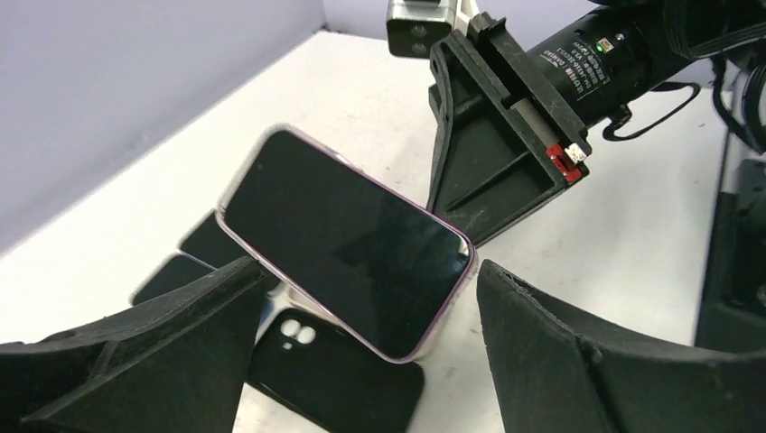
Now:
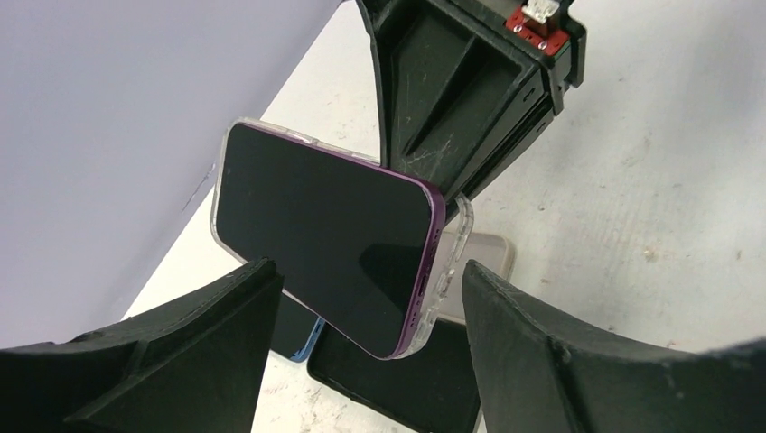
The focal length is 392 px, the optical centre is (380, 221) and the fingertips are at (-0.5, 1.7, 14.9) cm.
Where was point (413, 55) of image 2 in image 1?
[470, 142]
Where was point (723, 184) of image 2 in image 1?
[603, 286]
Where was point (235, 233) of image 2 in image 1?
[250, 225]
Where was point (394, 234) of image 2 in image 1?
[428, 264]
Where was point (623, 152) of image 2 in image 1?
[543, 245]
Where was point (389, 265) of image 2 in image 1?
[421, 287]
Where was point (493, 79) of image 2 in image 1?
[522, 180]
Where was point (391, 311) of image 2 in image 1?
[412, 323]
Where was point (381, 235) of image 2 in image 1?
[416, 262]
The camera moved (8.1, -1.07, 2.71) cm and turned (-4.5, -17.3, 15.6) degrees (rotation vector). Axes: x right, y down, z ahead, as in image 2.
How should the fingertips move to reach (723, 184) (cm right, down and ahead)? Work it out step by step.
Match in image 1: (603, 286)
Lens distortion: small
With the camera's turn undone = (603, 286) rotated by (4.5, 17.3, -15.6) degrees = (805, 170)
Disparity in x = 805 − 723 = 82 px
Pixels from centre = 805 − 380 = 425 px
Depth = (focal length × move right − pixels from centre × move ahead) / disparity = (392 × 8.1 − 425 × 2.71) / 82 = (3175.2 − 1151.75) / 82 = 2023.45 / 82 = 24.7 cm
Right of the camera ≈ 21.9 cm
Down from the camera ≈ -2.4 cm
Offset = (right, down, depth) − fingertips = (21.9, -2.4, 24.7) − (-0.5, 1.7, 14.9) = (22.4, -4.1, 9.8) cm
Between the fingers? no
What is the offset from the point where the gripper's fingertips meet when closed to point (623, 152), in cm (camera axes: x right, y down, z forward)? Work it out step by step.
Match in image 1: (543, 245)
Lens distortion: small
With the camera's turn undone = (543, 245) rotated by (4.5, 17.3, -15.6) degrees = (703, 144)
Disparity in x = 703 − 623 = 80 px
Pixels from centre = 703 − 380 = 323 px
Depth = (focal length × move right − pixels from centre × move ahead) / disparity = (392 × 8.1 − 323 × 2.71) / 80 = (3175.2 − 875.33) / 80 = 2299.87 / 80 = 28.7 cm
Right of the camera ≈ 17.9 cm
Down from the camera ≈ -5.2 cm
Offset = (right, down, depth) − fingertips = (17.9, -5.2, 28.7) − (-0.5, 1.7, 14.9) = (18.4, -6.9, 13.8) cm
Between the fingers? no
